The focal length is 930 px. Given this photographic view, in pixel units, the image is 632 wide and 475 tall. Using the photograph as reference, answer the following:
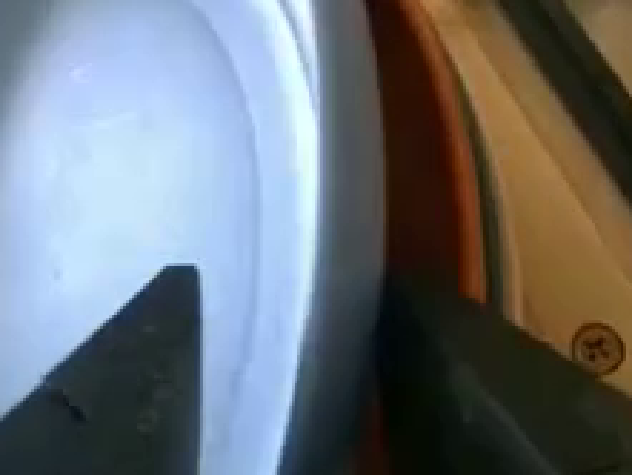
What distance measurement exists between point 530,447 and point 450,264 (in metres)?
0.053

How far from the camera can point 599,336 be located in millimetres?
169

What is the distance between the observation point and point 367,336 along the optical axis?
0.098m

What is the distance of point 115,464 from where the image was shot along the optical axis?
6.1cm

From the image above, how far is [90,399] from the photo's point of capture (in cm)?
7.0

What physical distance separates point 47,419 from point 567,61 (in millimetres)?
313

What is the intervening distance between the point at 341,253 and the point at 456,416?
0.020 meters

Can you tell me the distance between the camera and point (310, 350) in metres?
0.092

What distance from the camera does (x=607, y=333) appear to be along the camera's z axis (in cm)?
16.9

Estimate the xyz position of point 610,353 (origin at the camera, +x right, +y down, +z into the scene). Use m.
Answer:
(0.049, 0.019, 0.168)

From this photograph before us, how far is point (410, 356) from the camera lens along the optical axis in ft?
0.300

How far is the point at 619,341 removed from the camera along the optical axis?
0.550 feet

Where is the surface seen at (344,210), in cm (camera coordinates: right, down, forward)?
(0.3, -0.3, 9.4)

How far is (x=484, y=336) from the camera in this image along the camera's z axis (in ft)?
0.286

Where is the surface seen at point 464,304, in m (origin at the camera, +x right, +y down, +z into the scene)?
(0.014, 0.006, 0.096)
